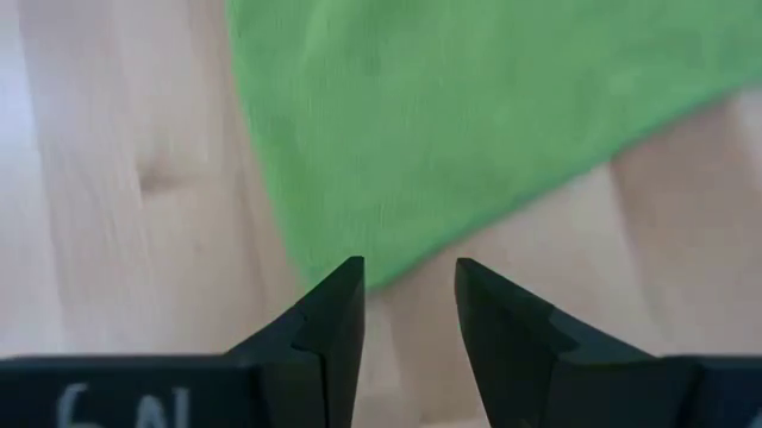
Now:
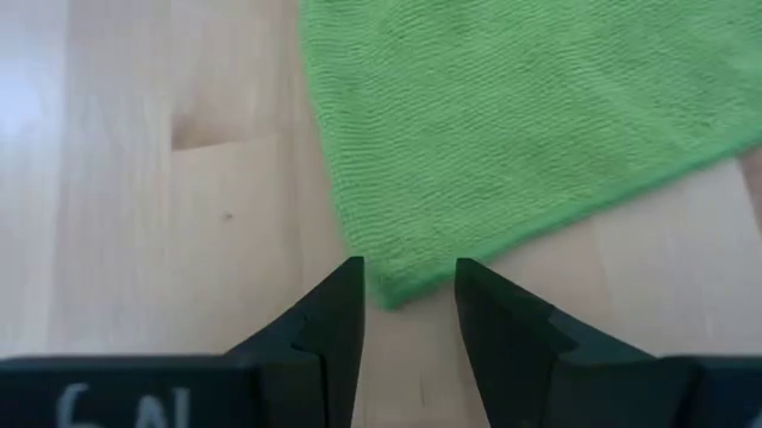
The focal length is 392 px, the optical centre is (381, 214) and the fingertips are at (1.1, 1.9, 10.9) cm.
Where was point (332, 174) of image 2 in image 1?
[278, 201]
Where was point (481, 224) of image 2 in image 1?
[403, 235]
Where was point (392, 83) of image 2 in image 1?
[322, 121]
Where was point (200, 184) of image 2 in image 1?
[171, 223]
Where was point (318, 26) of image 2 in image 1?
[250, 74]
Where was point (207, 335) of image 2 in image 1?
[194, 341]
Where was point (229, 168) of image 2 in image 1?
[193, 207]
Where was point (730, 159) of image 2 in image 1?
[606, 164]
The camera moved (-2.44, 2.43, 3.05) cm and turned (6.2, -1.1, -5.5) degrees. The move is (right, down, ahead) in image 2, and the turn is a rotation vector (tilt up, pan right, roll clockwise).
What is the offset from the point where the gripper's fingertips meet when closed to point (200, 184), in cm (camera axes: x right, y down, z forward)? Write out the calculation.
Match in image 1: (171, 223)
Lens distortion: small
Without the rotation = (171, 223) rotated by (-6.2, 1.1, 5.5) degrees = (178, 246)
Shift in y = 246 − 184 = 62 px
Pixels from centre = 246 − 214 = 32 px
Depth = (focal length × move down − pixels from centre × move ahead) / shift = (392 × 2.43 − 32 × 3.05) / 62 = (952.56 − 97.6) / 62 = 854.96 / 62 = 13.8 cm
Right of the camera = (x − centre x) × depth / focal length = (200 − 381) × 13.8 / 392 = -6.4 cm
Down from the camera = (y − centre y) × depth / focal length = (184 − 214) × 13.8 / 392 = -1.1 cm
From the fingertips = (right, down, depth) − fingertips = (-6.4, -1.1, 13.8) − (1.1, 1.9, 10.9) = (-7.5, -3.0, 2.9) cm
If I closed now, would that point be between the fingertips? no
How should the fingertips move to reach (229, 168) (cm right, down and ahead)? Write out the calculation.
Match in image 1: (193, 207)
Lens distortion: small
Without the rotation = (193, 207) rotated by (-6.2, 1.1, 5.5) degrees = (201, 232)
Shift in y = 232 − 168 = 64 px
Pixels from centre = 232 − 214 = 18 px
Depth = (focal length × move down − pixels from centre × move ahead) / shift = (392 × 2.43 − 18 × 3.05) / 64 = (952.56 − 54.9) / 64 = 897.66 / 64 = 14.0 cm
Right of the camera = (x − centre x) × depth / focal length = (229 − 381) × 14.0 / 392 = -5.4 cm
Down from the camera = (y − centre y) × depth / focal length = (168 − 214) × 14.0 / 392 = -1.6 cm
From the fingertips = (right, down, depth) − fingertips = (-5.4, -1.6, 14.0) − (1.1, 1.9, 10.9) = (-6.5, -3.5, 3.1) cm
If I closed now, would that point be between the fingertips? no
